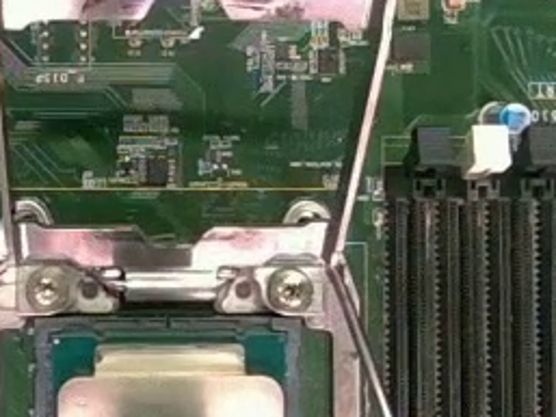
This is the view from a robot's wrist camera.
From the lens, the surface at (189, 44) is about 0.170 meters away.
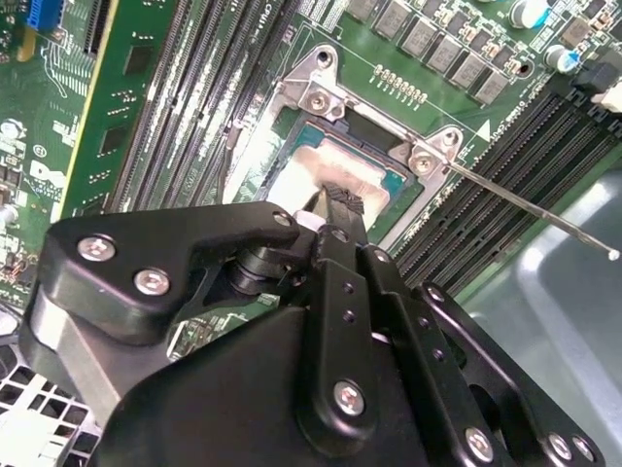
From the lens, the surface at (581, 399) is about 0.127 meters away.
